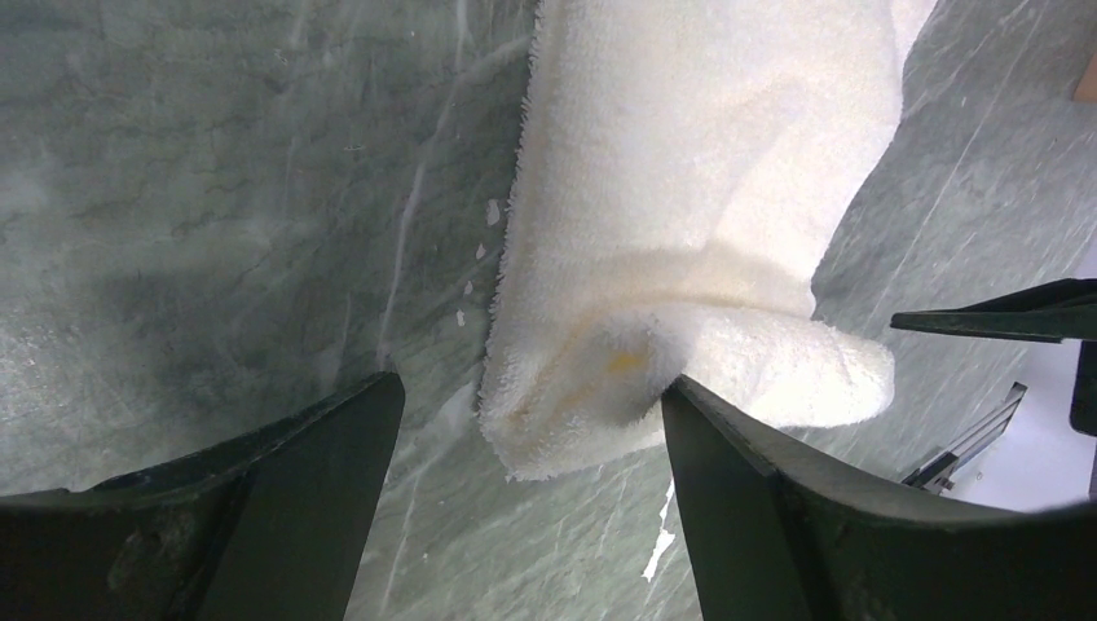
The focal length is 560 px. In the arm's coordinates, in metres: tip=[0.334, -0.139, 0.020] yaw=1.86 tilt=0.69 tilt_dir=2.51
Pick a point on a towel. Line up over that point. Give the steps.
Towel: pixel (714, 106)
Spot straight below the gripper: (505, 362)
Offset right in the image: about 0.062 m
Offset up in the image: about 0.064 m
Image right, in the arm's axes = (cos(yaw), sin(yaw)) = (cos(1.86), sin(1.86)) = (-0.285, 0.958)
Image up, in the arm's axes = (-sin(yaw), cos(yaw)) = (-0.958, -0.285)
Move = offset right * image right + offset up * image up = 0.062 * (-0.285, 0.958) + 0.064 * (-0.958, -0.285) = (-0.079, 0.041) m
Goal = tip + move = (0.334, -0.139) + (-0.079, 0.041) = (0.255, -0.098) m
Distance to move = sqrt((-0.079)^2 + 0.041^2) = 0.089 m
Lined up before moving (within 0.02 m)? 0.089 >= 0.02, so no
